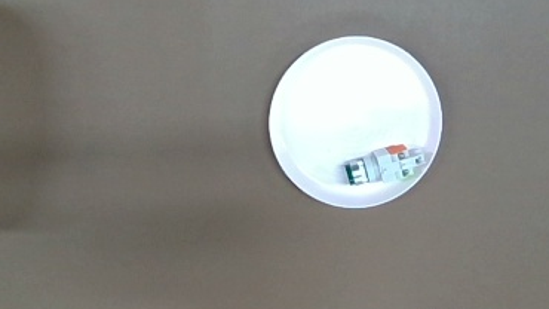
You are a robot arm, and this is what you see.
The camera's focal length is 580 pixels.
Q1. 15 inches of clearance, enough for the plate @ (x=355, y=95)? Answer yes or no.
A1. yes

